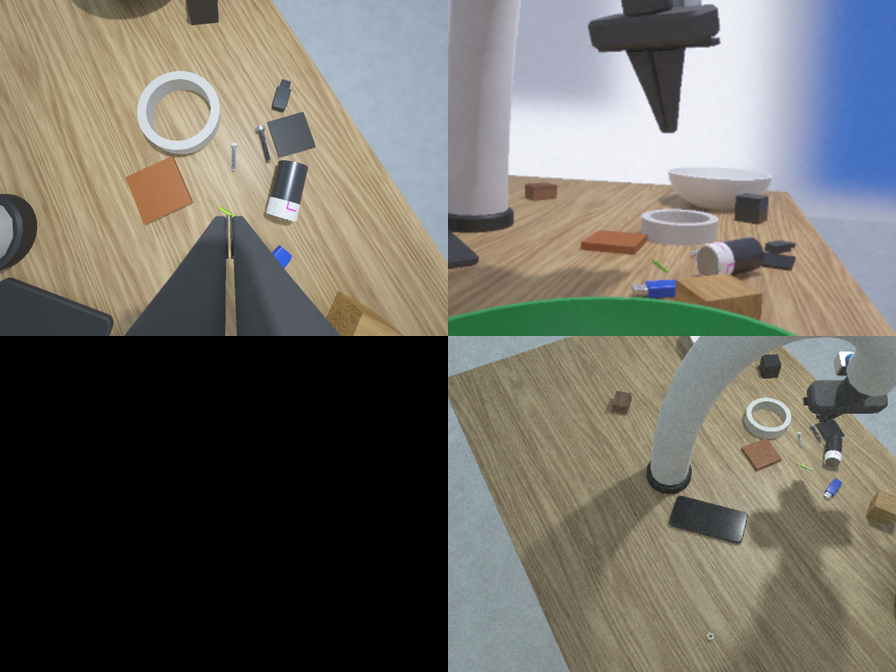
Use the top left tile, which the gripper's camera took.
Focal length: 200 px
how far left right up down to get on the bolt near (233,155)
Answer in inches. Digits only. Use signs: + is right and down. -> +0.3, -0.5
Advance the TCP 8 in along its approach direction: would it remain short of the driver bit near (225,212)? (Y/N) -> N
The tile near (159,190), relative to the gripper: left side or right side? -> left
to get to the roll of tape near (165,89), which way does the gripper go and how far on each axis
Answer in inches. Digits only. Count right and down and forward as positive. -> -3.1, -3.7, +6.5
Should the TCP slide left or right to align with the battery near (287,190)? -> right
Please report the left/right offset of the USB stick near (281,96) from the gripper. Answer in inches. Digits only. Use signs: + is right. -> +2.6
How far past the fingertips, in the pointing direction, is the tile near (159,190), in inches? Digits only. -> 4.9
